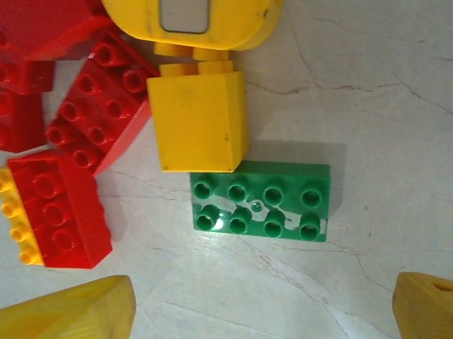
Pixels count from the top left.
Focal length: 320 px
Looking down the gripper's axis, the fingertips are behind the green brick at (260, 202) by 2.2 inches.
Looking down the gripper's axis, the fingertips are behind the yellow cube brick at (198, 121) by 2.1 inches.
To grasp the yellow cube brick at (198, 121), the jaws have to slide left.
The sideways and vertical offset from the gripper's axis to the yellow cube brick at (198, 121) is 1.0 inches left and 1.4 inches up.
